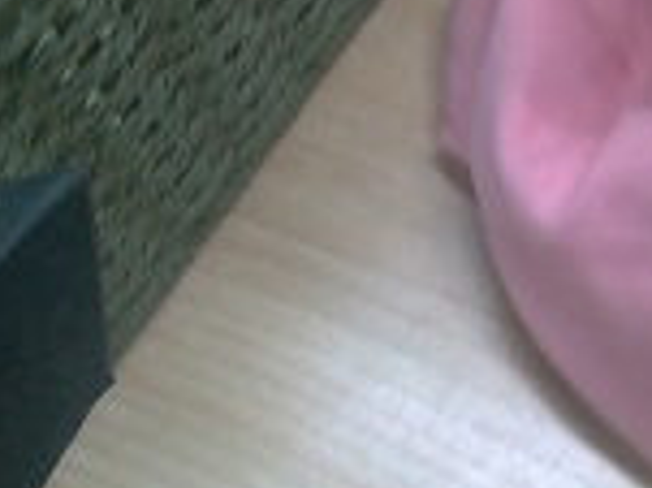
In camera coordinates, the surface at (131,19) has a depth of 16.2 cm.
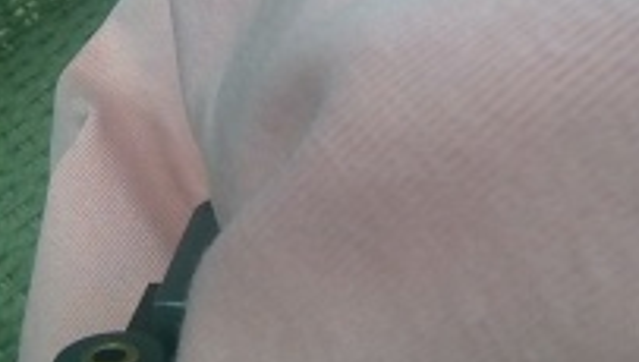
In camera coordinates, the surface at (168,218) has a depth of 11.8 cm.
